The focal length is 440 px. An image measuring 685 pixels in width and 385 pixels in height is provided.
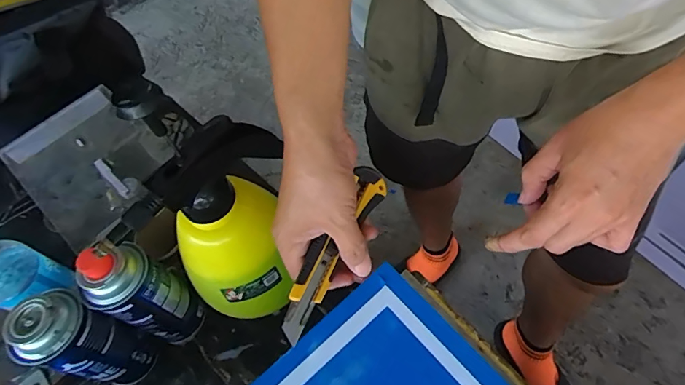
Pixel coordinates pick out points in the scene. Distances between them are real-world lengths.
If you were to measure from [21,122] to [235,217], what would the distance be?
0.463 meters

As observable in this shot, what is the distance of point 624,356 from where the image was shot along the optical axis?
1.005m

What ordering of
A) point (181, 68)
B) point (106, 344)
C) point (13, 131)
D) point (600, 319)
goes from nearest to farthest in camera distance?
point (106, 344) < point (13, 131) < point (600, 319) < point (181, 68)

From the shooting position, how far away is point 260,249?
0.443 m

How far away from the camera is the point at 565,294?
0.678 meters

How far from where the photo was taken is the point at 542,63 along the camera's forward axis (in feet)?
1.343

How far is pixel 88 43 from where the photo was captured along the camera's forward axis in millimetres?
700

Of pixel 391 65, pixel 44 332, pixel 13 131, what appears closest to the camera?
pixel 44 332

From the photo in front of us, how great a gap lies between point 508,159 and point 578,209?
40.09 inches

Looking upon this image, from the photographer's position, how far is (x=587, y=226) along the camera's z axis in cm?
32.5

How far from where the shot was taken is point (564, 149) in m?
0.332

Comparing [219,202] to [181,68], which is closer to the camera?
[219,202]

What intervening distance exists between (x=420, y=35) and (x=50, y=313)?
438 mm

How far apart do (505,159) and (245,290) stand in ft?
3.367

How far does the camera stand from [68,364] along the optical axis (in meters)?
0.431

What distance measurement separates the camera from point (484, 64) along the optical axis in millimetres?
429

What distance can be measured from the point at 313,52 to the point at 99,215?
0.469 metres

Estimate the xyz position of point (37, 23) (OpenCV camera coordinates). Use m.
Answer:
(-0.466, -0.260, 0.670)

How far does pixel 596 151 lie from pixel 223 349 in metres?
0.461

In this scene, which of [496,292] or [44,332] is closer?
[44,332]

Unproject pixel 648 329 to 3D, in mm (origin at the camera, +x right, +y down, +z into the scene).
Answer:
(726, 323, 1028)

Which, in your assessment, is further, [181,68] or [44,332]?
[181,68]

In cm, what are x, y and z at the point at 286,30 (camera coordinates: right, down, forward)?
(-4.2, -12.3, 32.4)
